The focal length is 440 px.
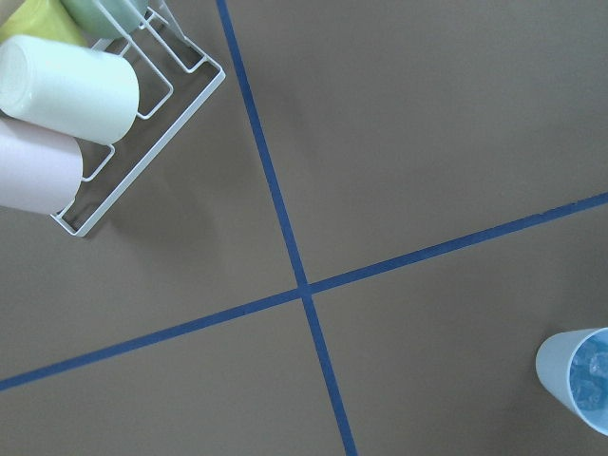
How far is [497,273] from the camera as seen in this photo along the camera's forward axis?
1.358 ft

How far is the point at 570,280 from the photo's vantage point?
0.41 m

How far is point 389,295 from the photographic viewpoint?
420 millimetres

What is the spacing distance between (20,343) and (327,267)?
1.058 ft

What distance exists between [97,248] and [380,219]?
29.0 centimetres

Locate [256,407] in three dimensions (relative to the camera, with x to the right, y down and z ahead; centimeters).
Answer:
(-4.6, 16.7, 41.8)

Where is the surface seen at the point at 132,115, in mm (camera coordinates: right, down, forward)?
(-145, -97, 371)

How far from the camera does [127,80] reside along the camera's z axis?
364mm

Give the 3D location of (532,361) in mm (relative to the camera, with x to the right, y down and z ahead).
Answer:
(207, 119, 401)

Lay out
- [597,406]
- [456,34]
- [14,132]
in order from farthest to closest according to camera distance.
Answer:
1. [456,34]
2. [597,406]
3. [14,132]

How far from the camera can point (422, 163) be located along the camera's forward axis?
0.43m

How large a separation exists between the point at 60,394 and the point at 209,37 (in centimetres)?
39.9

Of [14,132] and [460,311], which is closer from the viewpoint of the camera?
[14,132]

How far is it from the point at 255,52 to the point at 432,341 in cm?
34.3

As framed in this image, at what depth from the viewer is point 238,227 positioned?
1.455 ft

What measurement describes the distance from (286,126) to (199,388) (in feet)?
0.89

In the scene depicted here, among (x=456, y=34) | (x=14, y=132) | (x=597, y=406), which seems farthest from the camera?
(x=456, y=34)

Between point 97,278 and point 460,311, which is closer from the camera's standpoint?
point 460,311

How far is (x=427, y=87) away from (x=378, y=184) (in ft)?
0.36

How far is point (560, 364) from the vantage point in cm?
33.8

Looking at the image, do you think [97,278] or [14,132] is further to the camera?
[97,278]

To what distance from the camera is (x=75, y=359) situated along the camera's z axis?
44.1 centimetres

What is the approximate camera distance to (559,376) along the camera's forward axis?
34.0 cm
